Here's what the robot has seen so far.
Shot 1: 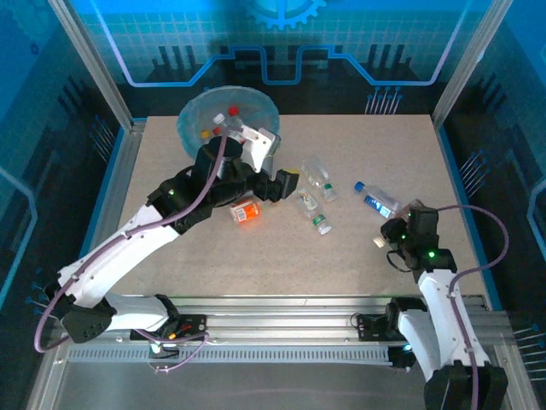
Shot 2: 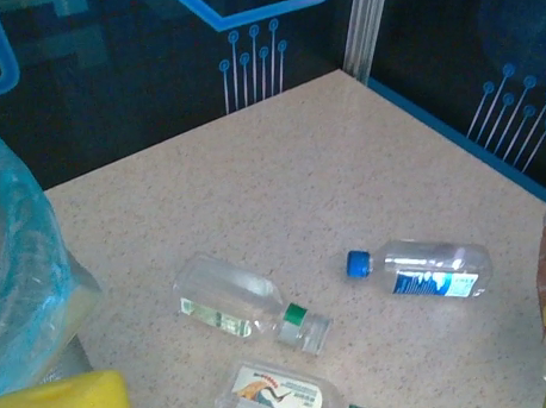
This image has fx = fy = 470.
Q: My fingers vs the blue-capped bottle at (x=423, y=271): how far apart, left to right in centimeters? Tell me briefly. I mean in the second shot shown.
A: Around 10 cm to the right.
